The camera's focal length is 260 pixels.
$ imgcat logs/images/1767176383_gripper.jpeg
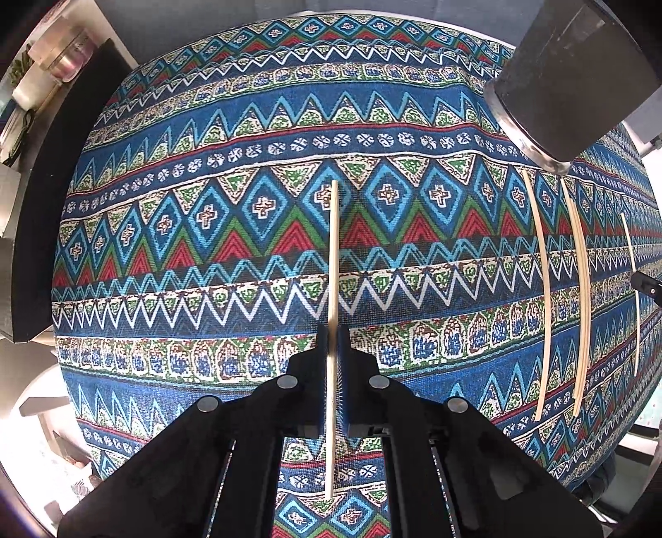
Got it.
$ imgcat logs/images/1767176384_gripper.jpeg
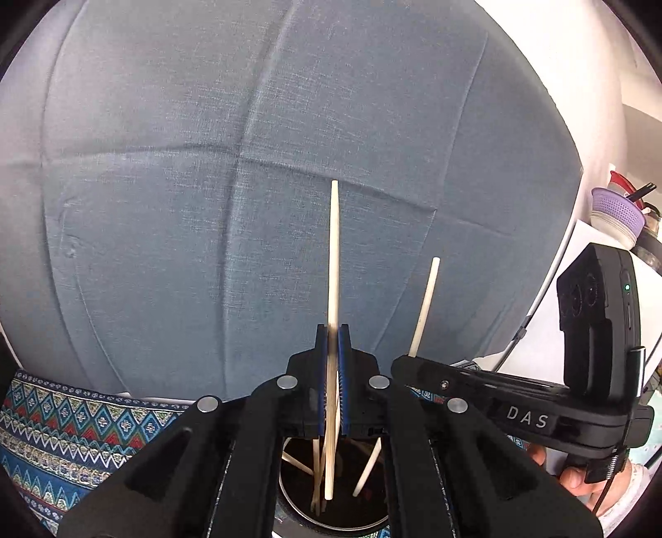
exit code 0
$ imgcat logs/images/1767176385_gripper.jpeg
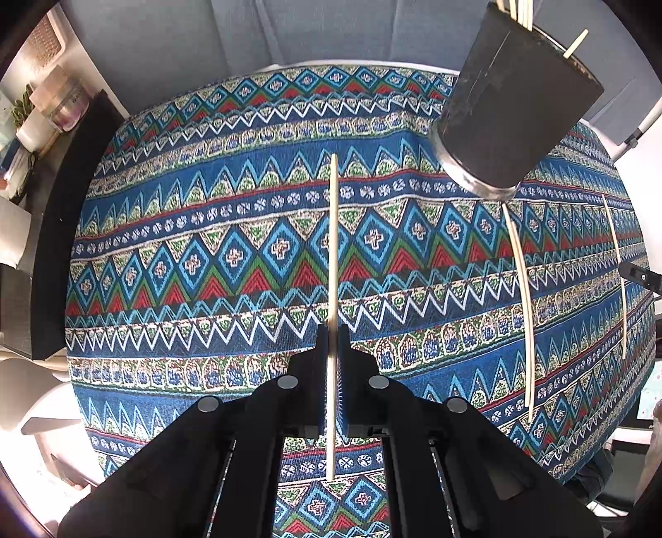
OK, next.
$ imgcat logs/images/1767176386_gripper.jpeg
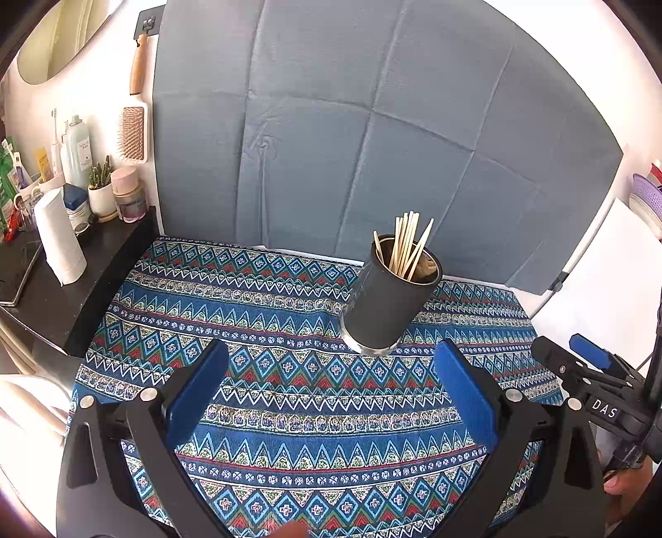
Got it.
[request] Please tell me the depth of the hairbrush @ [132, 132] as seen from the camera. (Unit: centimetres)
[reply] 30.9
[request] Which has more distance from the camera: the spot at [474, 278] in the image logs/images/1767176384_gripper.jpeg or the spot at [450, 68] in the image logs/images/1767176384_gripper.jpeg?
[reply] spot at [474, 278] in the image logs/images/1767176384_gripper.jpeg
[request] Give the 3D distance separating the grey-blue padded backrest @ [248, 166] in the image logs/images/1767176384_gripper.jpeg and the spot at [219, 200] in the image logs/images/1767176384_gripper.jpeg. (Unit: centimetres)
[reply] 3.2
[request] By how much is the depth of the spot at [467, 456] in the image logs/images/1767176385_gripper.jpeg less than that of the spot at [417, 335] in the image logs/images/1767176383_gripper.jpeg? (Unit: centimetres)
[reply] 9.9
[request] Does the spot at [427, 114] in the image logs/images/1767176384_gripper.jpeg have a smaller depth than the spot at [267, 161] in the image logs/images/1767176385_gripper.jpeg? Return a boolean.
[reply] true
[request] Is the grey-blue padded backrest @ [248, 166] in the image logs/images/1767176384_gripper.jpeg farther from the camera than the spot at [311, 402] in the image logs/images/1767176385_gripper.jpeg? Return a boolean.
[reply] true
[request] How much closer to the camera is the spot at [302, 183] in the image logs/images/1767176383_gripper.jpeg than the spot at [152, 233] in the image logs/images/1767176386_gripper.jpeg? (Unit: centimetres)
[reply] 30.9
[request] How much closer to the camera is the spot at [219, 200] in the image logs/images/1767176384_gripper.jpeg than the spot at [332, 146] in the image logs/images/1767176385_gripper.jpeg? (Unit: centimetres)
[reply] 9.0
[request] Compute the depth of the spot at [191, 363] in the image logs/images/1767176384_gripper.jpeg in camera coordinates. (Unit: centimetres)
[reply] 23.2
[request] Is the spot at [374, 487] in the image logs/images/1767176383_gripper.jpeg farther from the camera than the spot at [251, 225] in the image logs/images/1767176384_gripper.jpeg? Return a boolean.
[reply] false
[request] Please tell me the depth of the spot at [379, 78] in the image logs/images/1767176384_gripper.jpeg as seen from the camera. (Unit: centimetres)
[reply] 15.9
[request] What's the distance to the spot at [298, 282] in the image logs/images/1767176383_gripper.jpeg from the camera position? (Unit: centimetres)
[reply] 14.5
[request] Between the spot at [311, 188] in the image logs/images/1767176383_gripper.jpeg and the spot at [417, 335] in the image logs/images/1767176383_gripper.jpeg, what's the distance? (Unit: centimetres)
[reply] 11.0
